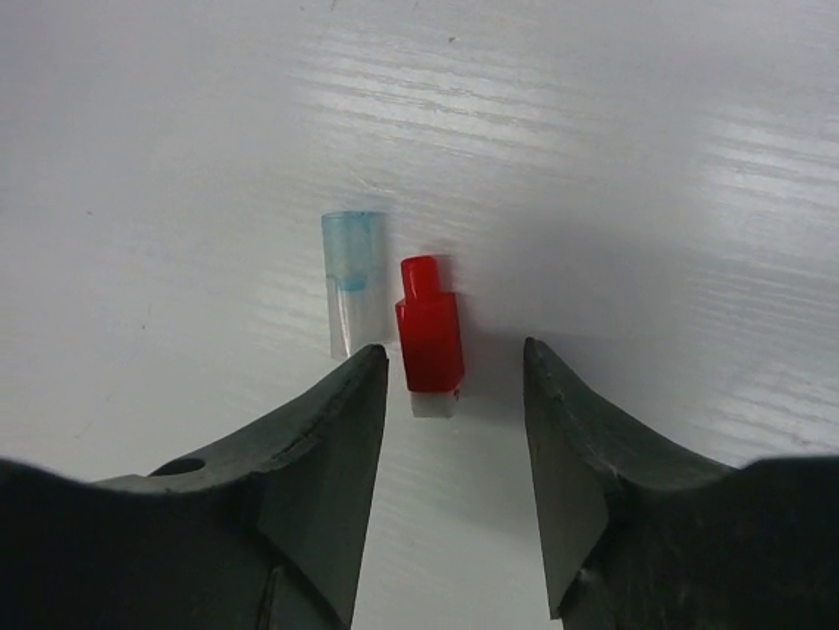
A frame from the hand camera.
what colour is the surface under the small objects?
the surface is a whitish grey.
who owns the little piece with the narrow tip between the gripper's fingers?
can't tell from the photo
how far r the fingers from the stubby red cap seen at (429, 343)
roughly 0.3 in
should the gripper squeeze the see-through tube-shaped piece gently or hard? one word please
gently
